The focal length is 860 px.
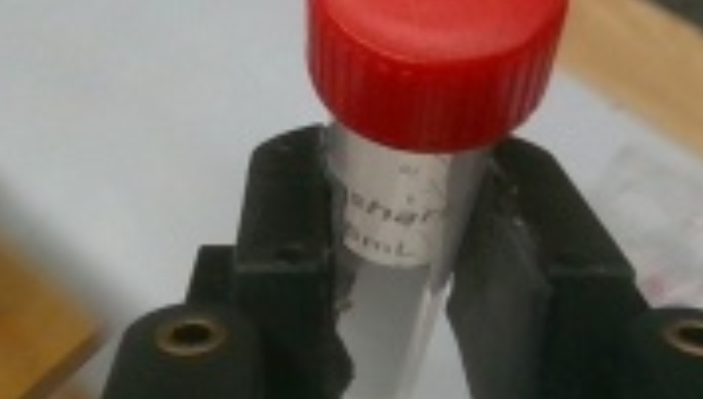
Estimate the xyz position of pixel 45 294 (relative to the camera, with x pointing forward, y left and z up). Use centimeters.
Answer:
(20.6, 7.5, -2.3)

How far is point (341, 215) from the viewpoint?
3.36 inches

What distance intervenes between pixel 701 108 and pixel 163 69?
247 millimetres

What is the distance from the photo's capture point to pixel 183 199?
0.33m

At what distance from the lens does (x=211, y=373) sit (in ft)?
0.22

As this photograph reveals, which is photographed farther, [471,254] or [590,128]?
[590,128]

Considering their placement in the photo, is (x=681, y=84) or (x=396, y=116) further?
(x=681, y=84)

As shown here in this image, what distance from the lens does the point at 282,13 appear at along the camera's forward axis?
403mm

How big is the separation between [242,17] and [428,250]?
1.086ft

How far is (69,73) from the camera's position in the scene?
37.2cm

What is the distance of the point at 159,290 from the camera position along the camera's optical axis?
307 millimetres

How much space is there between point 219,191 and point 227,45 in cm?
8.5

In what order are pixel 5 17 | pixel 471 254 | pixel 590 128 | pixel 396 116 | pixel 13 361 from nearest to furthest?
pixel 396 116 < pixel 471 254 < pixel 13 361 < pixel 590 128 < pixel 5 17

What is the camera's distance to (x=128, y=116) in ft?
1.18

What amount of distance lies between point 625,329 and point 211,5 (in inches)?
14.07

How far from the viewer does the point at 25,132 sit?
351mm

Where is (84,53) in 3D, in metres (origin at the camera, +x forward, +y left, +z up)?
(0.381, 0.121, 0.066)

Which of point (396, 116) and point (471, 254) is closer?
point (396, 116)

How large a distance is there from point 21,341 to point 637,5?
1.196 ft

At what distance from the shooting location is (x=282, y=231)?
0.263 feet

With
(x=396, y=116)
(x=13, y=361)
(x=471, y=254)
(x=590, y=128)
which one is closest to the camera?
(x=396, y=116)

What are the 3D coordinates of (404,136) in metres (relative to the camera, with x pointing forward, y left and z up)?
(0.060, -0.004, 0.004)
